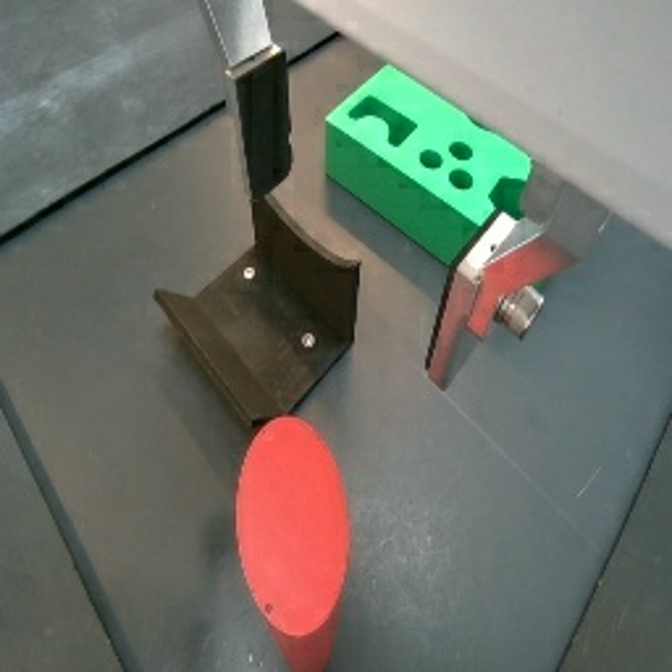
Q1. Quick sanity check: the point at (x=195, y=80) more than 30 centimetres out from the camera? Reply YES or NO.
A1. YES

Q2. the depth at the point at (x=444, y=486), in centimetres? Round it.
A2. I'd say 29 centimetres.

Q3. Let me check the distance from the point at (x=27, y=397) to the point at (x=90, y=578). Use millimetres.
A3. ~128 millimetres

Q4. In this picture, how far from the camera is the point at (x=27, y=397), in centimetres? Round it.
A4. Its depth is about 32 centimetres.

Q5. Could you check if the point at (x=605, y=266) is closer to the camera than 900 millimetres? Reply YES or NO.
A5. YES

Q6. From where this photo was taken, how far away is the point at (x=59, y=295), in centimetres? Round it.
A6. The point at (x=59, y=295) sits about 36 centimetres away.

